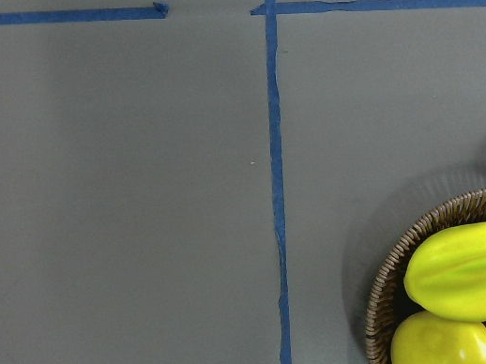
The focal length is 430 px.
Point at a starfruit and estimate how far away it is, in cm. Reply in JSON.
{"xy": [471, 271], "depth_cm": 31.7}
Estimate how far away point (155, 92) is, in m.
0.374
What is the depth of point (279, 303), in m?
0.381
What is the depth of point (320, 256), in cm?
38.2
